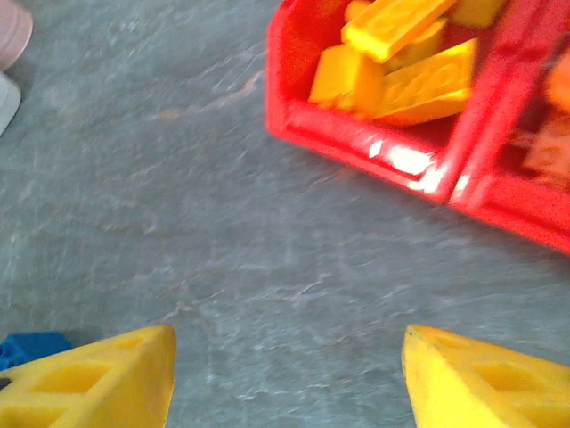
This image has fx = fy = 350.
Give me the side offset to the small blue square plastic brick seen at x=20, y=348, measured from the fingertips.
Options: right 0.183 m | left 0.183 m
Answer: left 0.183 m
Looking at this photo, what's the depth of the small blue square plastic brick seen at x=20, y=348?
Options: 0.235 m | 0.499 m | 1.056 m | 0.111 m
Answer: 0.235 m
In the gripper's frame of reference, is the small blue square plastic brick seen at x=20, y=348 up or down from the jaws' axis, and how much?
Options: down 0.115 m | up 0.115 m
Answer: down 0.115 m
